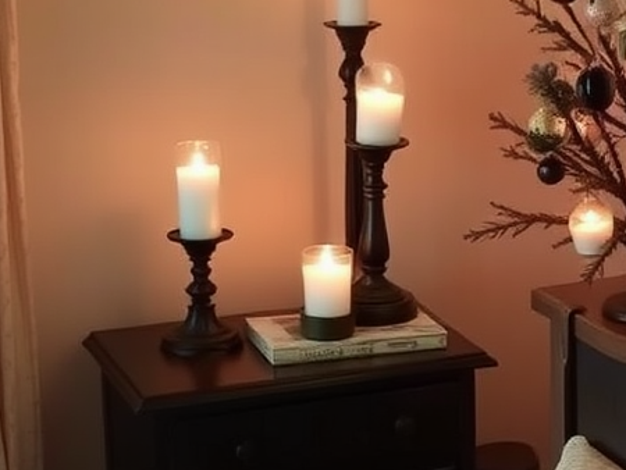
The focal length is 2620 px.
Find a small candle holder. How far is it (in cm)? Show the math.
Position in the image: (376, 246)
Opposite edges: (372, 146), (380, 324)
Size in the image = √((380 - 372)² + (324 - 146)²) = 178 px
True size ≈ 21.5 cm
Depth = focal length × true size / size in the image = 2620 × 21.5 / 178 = 316.5 cm
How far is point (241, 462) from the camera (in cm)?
293.6
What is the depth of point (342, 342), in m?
3.033
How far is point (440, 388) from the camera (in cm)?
306.3
